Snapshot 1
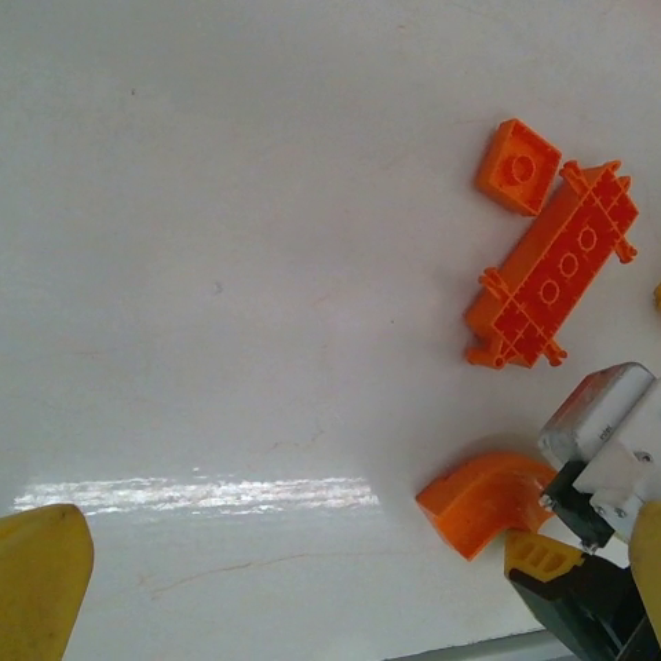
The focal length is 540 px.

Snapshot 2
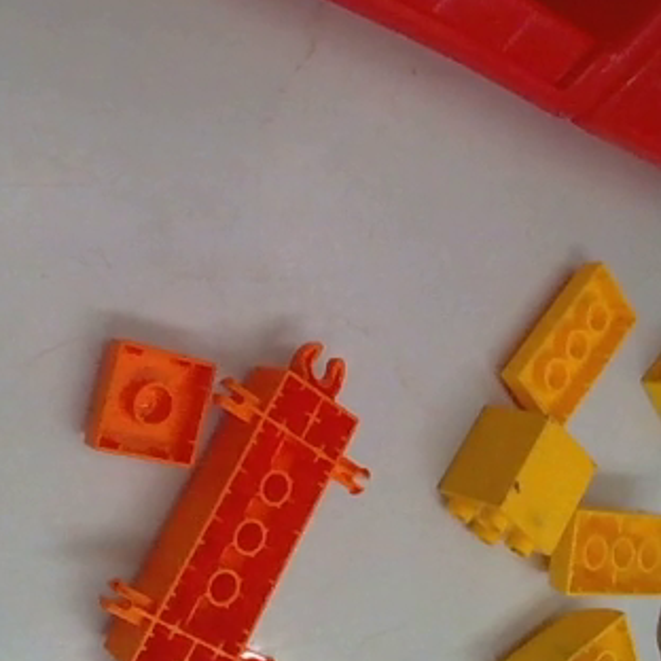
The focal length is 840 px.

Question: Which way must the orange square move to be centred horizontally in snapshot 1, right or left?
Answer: Left

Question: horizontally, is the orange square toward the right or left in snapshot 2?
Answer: Left

